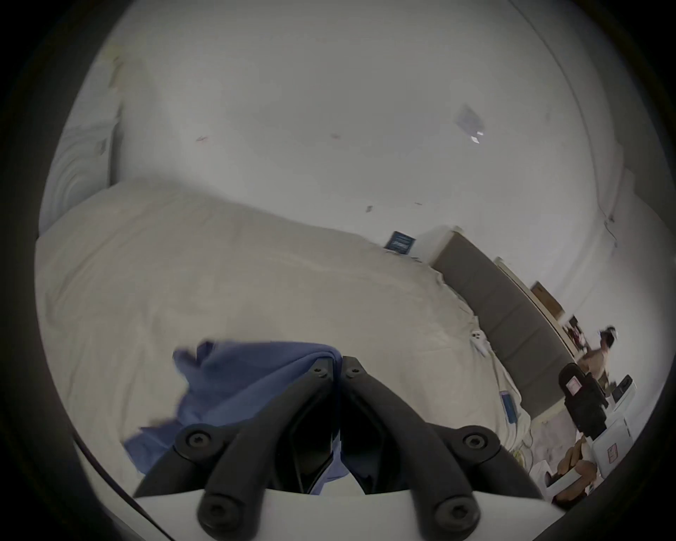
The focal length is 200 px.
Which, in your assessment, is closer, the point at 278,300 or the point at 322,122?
the point at 278,300

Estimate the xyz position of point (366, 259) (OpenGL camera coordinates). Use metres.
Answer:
(0.131, 0.054, -0.927)

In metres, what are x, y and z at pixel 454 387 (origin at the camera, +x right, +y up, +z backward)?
(0.364, -0.367, -0.487)

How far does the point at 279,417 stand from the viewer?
0.056 m

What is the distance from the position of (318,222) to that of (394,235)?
47.7 centimetres

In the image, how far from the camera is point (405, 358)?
52.2cm

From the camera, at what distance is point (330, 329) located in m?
0.503

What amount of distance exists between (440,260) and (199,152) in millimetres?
1540

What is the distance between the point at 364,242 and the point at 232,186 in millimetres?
773

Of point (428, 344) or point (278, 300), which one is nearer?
point (278, 300)

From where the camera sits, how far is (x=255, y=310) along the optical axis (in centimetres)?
44.9

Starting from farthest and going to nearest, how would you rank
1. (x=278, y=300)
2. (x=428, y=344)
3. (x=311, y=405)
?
1. (x=428, y=344)
2. (x=278, y=300)
3. (x=311, y=405)

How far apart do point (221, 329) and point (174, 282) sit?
0.184 m

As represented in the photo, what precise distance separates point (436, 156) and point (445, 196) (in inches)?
10.38

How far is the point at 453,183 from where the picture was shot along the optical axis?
1.034m

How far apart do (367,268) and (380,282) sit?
0.292ft

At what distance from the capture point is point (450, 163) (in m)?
0.954

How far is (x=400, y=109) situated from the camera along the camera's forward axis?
754 mm

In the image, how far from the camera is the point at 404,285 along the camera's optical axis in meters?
0.854

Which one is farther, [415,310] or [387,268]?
[387,268]

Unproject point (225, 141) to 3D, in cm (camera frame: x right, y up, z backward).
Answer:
(-54.4, 62.4, -72.8)

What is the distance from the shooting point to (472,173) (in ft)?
3.288

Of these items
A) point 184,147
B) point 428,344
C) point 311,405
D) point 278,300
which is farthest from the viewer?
point 184,147
